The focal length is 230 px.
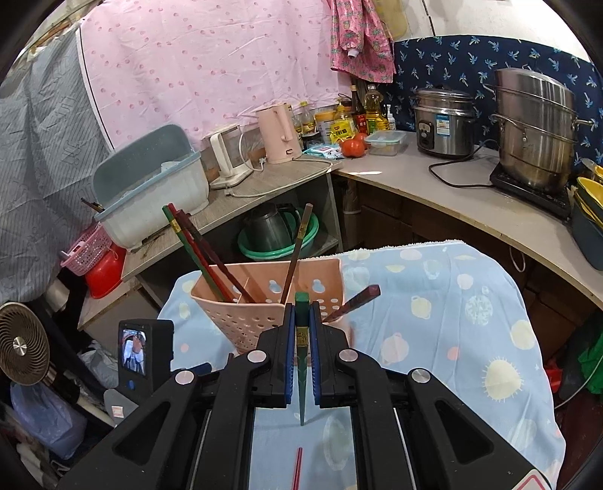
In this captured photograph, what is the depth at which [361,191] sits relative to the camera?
0.925 meters

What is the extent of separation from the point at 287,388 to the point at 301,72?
1246mm

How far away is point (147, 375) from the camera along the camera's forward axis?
0.507ft

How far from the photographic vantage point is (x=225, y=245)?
3.433 ft

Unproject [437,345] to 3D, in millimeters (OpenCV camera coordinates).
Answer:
(190, 130, 272)

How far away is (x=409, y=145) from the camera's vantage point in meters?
0.879

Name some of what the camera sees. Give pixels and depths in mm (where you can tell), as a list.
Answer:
- pink holder (264, 305): 230 mm
- green chopstick (302, 362)

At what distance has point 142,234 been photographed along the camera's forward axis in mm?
628

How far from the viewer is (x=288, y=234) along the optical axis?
94.7 centimetres

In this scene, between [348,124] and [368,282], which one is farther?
[348,124]

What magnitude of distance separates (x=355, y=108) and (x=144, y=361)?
47.80 inches

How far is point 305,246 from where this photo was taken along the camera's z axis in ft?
2.825

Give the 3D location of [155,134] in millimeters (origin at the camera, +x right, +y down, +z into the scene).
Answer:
(-512, -410, 611)

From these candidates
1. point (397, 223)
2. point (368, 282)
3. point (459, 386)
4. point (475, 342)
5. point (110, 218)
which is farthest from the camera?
point (397, 223)

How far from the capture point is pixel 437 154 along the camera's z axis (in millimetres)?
706

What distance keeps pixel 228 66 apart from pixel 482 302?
112.5 cm

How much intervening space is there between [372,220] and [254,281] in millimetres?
769

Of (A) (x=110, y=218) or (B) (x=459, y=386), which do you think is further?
(A) (x=110, y=218)
